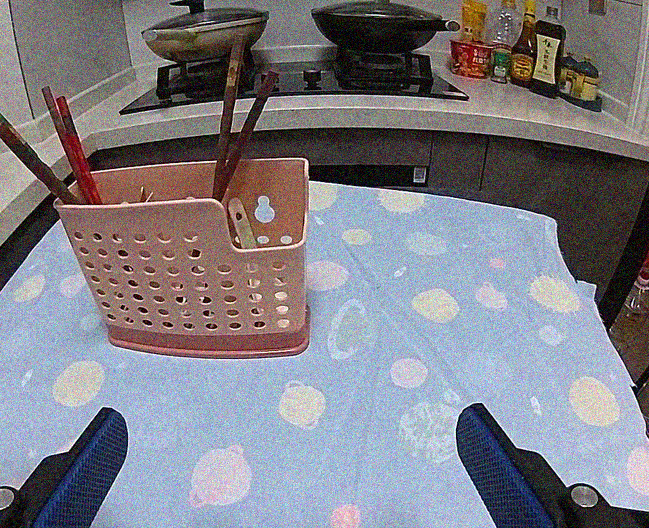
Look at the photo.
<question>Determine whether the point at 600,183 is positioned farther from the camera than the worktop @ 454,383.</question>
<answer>yes</answer>
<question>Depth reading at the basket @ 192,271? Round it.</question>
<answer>28 cm</answer>
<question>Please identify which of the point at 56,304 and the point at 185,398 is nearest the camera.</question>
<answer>the point at 185,398</answer>
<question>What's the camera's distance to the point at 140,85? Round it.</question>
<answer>105 cm</answer>
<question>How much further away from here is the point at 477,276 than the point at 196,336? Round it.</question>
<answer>10 cm</answer>
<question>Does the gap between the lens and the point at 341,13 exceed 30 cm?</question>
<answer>yes</answer>
